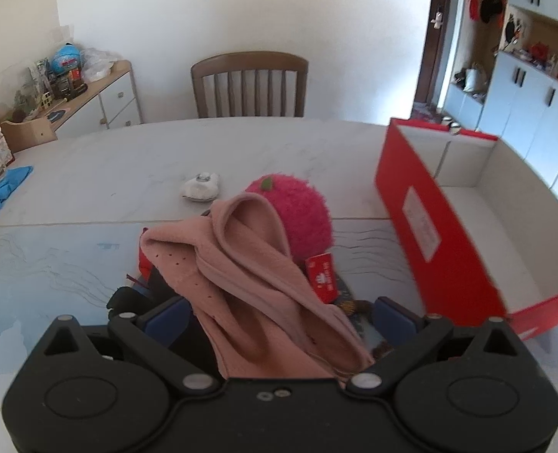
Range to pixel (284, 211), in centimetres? approx. 23.3 cm
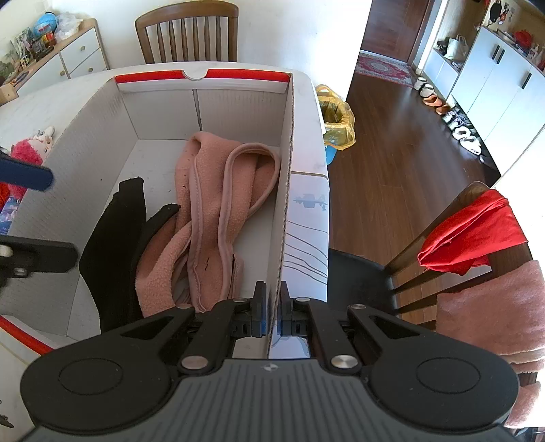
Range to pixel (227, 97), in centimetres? approx. 24.1 cm
